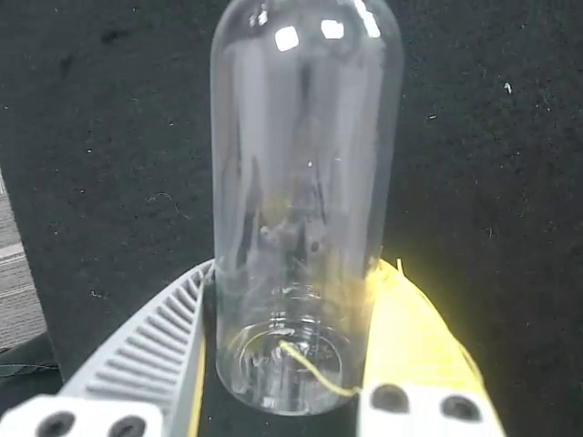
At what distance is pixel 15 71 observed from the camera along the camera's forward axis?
0.689 feet

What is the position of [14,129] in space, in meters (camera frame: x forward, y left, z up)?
(0.211, 0.136, 0.043)

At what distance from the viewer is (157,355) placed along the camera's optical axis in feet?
0.310

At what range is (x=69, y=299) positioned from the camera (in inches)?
8.17

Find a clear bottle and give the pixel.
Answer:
[306,199]

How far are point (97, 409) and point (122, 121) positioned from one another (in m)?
0.161

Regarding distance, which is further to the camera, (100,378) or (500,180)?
(500,180)

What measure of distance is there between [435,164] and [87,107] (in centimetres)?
17.5

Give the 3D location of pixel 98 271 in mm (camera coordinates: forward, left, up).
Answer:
(207, 91, -29)

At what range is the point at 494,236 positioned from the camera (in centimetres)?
20.2

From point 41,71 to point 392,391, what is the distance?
219 mm

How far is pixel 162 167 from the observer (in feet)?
0.672

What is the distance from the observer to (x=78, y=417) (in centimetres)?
7.2

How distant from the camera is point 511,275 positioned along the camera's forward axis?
0.200m

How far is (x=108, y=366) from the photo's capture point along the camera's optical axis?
90 millimetres

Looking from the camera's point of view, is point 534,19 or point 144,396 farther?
point 534,19

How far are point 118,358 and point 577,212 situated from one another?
0.212m

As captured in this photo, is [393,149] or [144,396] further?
[393,149]
